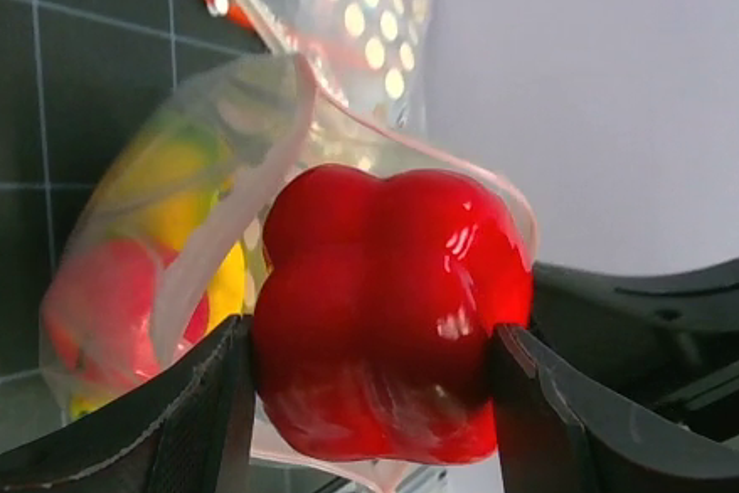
The red fruit located at (391, 286) is roughly 60 millimetres across.
